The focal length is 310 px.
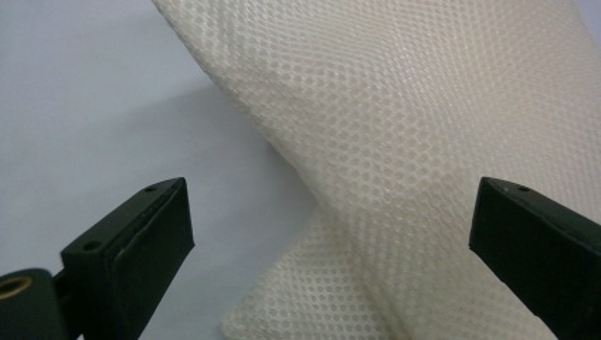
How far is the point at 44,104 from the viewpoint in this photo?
17.1 centimetres

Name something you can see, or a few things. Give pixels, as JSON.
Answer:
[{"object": "mesh cloth", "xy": [397, 142]}]

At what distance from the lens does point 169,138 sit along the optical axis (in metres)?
0.174

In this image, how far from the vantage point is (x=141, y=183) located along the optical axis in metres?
0.160

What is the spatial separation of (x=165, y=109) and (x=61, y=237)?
8.4cm

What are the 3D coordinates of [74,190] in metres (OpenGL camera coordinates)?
(-0.114, -0.010, -0.154)

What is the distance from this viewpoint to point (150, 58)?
0.639ft

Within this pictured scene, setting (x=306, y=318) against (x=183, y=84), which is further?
(x=183, y=84)

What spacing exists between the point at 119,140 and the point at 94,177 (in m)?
0.024

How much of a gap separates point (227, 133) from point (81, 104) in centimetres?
8.4

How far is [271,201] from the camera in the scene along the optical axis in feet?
0.546

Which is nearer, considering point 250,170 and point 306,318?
point 306,318

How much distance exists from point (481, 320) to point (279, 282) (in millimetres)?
83

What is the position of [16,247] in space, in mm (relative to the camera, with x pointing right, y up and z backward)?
(-130, -35, -140)

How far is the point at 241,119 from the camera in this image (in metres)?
0.186

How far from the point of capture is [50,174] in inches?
6.11

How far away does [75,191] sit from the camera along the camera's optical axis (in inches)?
6.04

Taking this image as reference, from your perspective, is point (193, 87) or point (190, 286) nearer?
point (190, 286)
